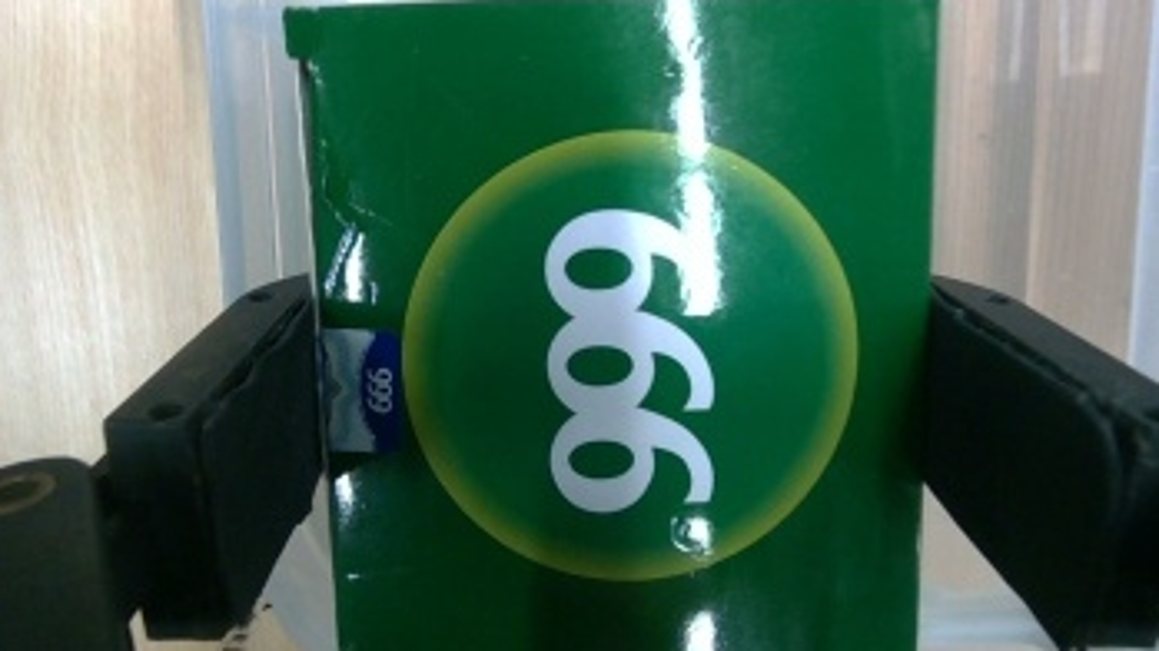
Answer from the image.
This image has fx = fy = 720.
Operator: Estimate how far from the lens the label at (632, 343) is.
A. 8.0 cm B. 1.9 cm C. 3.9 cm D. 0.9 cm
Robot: A
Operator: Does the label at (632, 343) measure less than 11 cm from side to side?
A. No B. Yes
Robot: B
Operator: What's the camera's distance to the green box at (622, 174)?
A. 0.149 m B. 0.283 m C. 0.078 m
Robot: C
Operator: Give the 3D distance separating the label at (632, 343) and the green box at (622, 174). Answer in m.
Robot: 0.019 m
